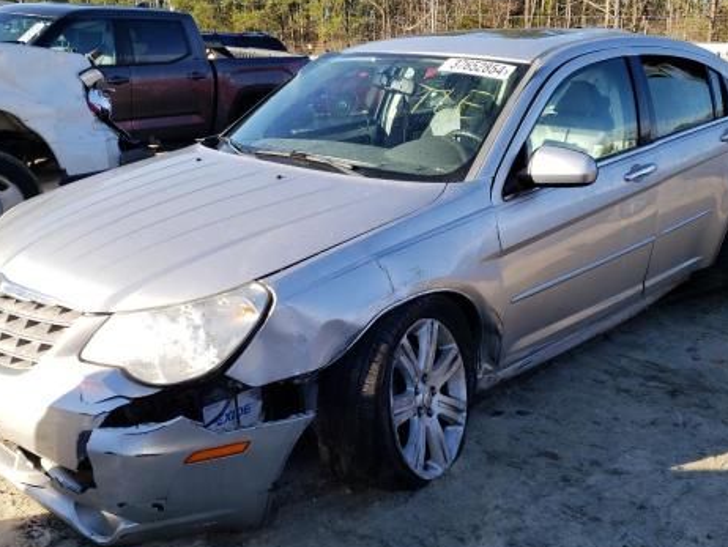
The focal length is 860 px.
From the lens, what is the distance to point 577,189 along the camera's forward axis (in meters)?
3.69

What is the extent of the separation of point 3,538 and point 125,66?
21.8 ft

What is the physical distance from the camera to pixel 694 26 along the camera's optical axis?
3746cm

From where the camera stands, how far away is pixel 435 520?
2928 mm

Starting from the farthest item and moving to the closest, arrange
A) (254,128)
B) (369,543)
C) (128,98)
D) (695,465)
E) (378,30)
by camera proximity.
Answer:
1. (378,30)
2. (128,98)
3. (254,128)
4. (695,465)
5. (369,543)

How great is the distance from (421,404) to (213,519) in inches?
33.5

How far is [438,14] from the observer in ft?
149

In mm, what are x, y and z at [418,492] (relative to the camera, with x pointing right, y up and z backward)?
(197, -791, -3081)

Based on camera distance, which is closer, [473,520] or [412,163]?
[473,520]

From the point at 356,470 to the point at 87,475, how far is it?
86cm

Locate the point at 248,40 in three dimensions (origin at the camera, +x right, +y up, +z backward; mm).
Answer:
(-2639, 5326, -19889)

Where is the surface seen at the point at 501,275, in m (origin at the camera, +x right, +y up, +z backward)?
(0.54, -0.01, -3.32)

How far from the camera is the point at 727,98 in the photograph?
16.2 ft

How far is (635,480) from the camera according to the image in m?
3.22

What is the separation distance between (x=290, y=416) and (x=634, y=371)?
7.36 ft

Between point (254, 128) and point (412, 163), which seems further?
point (254, 128)

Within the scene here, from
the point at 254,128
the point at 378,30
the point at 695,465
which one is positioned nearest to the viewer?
the point at 695,465

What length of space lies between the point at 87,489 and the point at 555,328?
207 centimetres

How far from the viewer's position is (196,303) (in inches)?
101

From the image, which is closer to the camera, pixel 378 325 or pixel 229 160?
pixel 378 325

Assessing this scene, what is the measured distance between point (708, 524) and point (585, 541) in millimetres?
464

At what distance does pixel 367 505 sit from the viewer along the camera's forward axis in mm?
3013

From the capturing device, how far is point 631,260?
407cm
